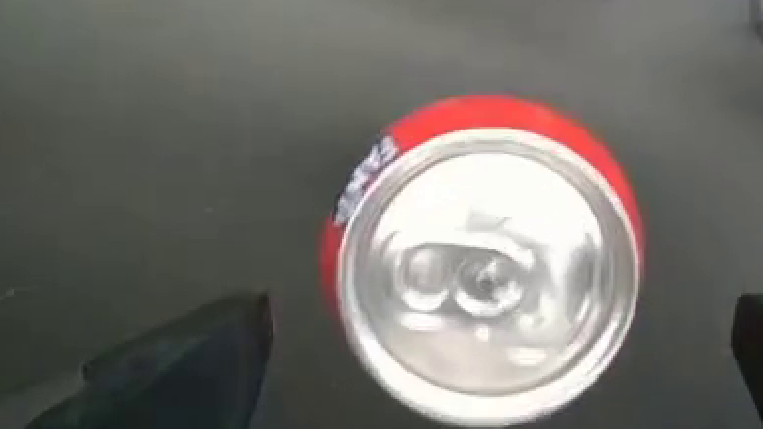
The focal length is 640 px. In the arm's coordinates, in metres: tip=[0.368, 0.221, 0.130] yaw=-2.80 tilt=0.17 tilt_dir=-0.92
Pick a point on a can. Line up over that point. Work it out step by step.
Can: pixel (483, 242)
Spot straight below the gripper: (503, 289)
Gap right in the picture ~ -0.004 m
Gap up in the picture ~ 0.009 m
Picture right, in the arm's axes = (cos(yaw), sin(yaw)) = (cos(-2.80), sin(-2.80)) = (-0.942, -0.335)
Picture up, in the arm's axes = (-sin(yaw), cos(yaw)) = (0.335, -0.942)
Move = gap right * picture right + gap up * picture up = -0.004 * (-0.942, -0.335) + 0.009 * (0.335, -0.942) = (0.007, -0.007) m
Target = tip + move = (0.368, 0.221) + (0.007, -0.007) = (0.375, 0.214) m
Length of the move = sqrt(0.007**2 + (-0.007)**2) = 0.010 m
Lined up already (within 0.02 m)? 0.010 < 0.02, so yes
